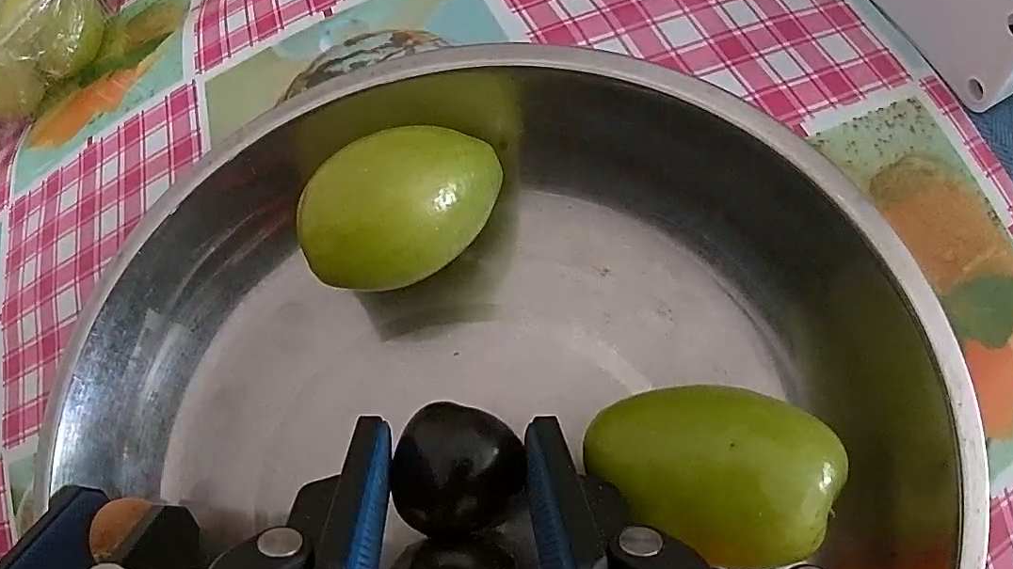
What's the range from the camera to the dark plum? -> ~0.111 metres.
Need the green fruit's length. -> ~0.054 metres.
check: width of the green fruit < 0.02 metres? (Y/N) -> N.
